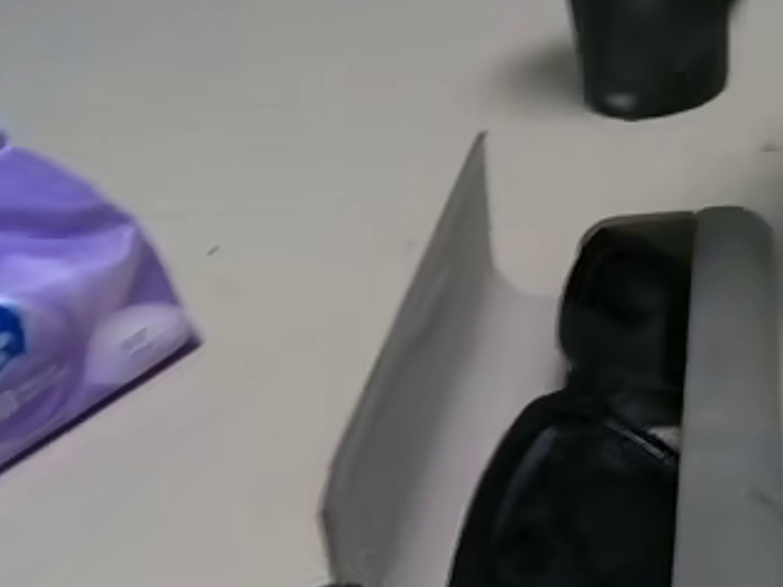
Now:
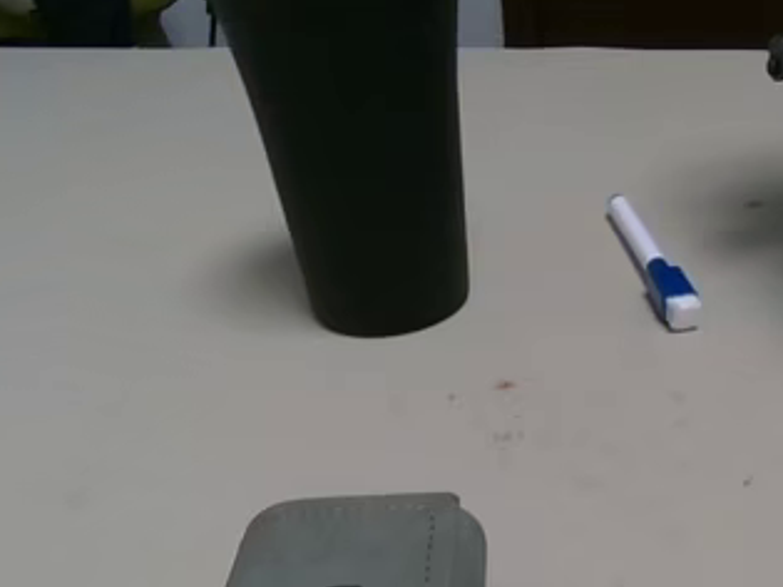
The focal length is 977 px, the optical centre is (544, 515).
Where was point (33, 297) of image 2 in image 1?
[336, 104]
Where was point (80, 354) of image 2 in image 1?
[385, 144]
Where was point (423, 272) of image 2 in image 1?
[689, 54]
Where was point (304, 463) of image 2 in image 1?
[592, 215]
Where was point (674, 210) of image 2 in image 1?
out of view
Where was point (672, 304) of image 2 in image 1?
out of view
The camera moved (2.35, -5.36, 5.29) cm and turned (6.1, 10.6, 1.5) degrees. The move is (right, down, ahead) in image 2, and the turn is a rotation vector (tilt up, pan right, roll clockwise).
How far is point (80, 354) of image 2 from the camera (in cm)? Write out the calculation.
Match in image 1: (385, 144)
Lens distortion: small
With the camera's turn undone = (385, 144) rotated by (-6.1, -10.6, -1.5) degrees = (192, 251)
Parallax in x = 192 - 80 = 112 px
Pixels from centre = 192 - 544 = -352 px
Depth = (focal length * move right - pixels from centre * move ahead) / parallax = (977 * 2.35 - (-352) * 5.29) / 112 = (2295.95 - (-1862.08)) / 112 = 4158.03 / 112 = 37.1 cm
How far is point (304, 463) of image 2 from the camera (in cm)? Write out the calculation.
Match in image 1: (592, 215)
Lens distortion: small
With the camera's turn undone = (592, 215) rotated by (-6.1, -10.6, -1.5) degrees = (405, 325)
Parallax in y = 325 - 463 = -138 px
Pixels from centre = 325 - 515 = -190 px
Depth = (focal length * move down - pixels from centre * move ahead) / parallax = (977 * (-5.36) - (-190) * 5.29) / (-138) = (-5236.72 - (-1005.1)) / (-138) = -4231.62 / (-138) = 30.7 cm
